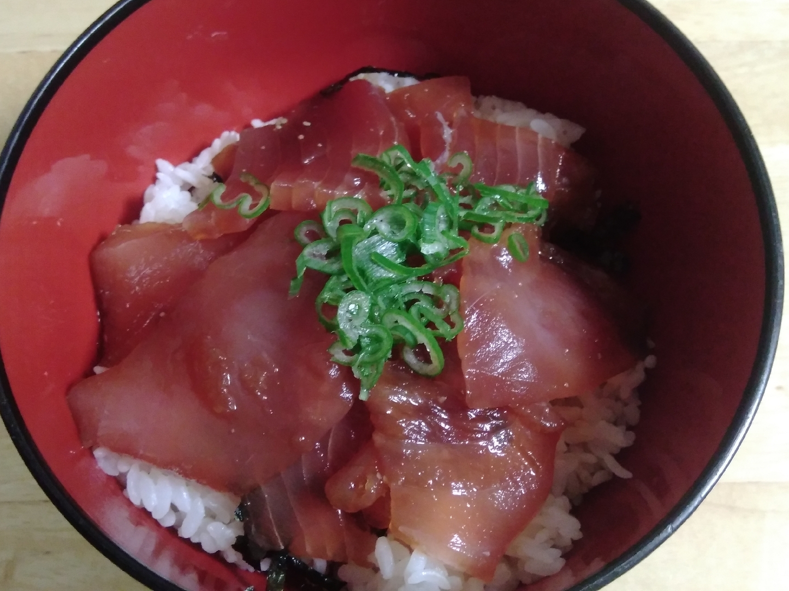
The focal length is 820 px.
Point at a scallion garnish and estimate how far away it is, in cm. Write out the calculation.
Location: (404, 256)
Edges: (328, 351), (473, 165)
Span in the image = √((473 − 328)² + (351 − 165)²) = 236 px
Physical span ≈ 4.5 cm
Distance from the camera = focal length × physical span / span in the image = 820 × 4.5 / 236 = 15.6 cm
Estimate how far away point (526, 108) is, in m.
0.197
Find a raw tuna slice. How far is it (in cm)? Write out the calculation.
Location: (225, 374)
Edges: (129, 455), (321, 282)
Span in the image = √((321 − 129)² + (455 − 282)²) = 258 px
Physical span ≈ 5.1 cm
Distance from the camera = focal length × physical span / span in the image = 820 × 5.1 / 258 = 16.2 cm
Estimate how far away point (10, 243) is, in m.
0.151
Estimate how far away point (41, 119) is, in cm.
15.4
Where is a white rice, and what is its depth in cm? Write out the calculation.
Location: (395, 557)
Edges: (142, 221), (630, 475)
Span in the image = √((630 − 142)² + (475 − 221)²) = 550 px
Physical span ≈ 11.3 cm
Distance from the camera = focal length × physical span / span in the image = 820 × 11.3 / 550 = 16.8 cm
